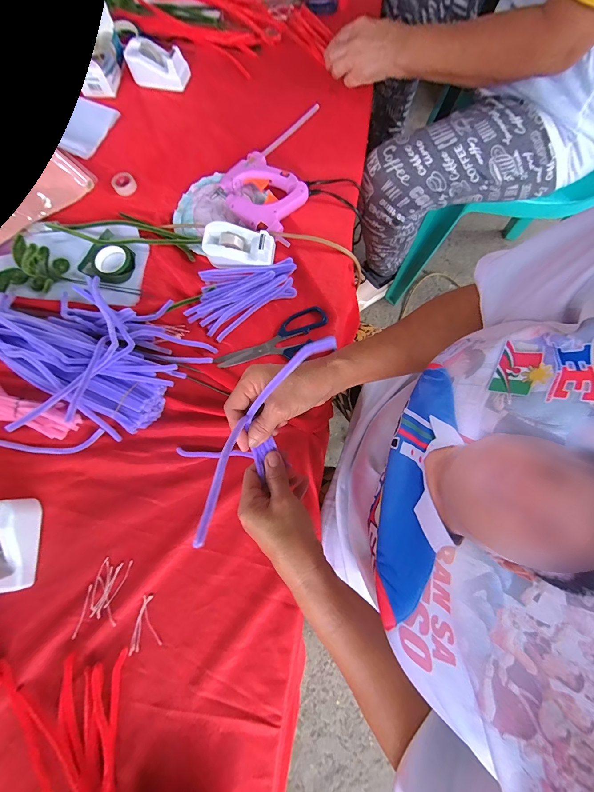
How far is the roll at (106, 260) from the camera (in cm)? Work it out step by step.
Edges: (126, 239), (102, 283)
Real span ≈ 7.5 cm
Span in pixels = sqrt((126 - 102)^2 + (283 - 239)^2) = 50 px
Focal length ≈ 310 px
Distance from the camera = focal length * real span / span in pixels = 310 * 7.5 / 50 = 46.5 cm
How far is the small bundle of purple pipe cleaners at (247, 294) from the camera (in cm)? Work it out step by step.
Edges: (188, 320), (291, 258)
Real span ≈ 17.8 cm
Span in pixels = sqrt((291 - 188)^2 + (320 - 258)^2) = 120 px
Distance from the camera = focal length * real span / span in pixels = 310 * 17.8 / 120 = 46.0 cm
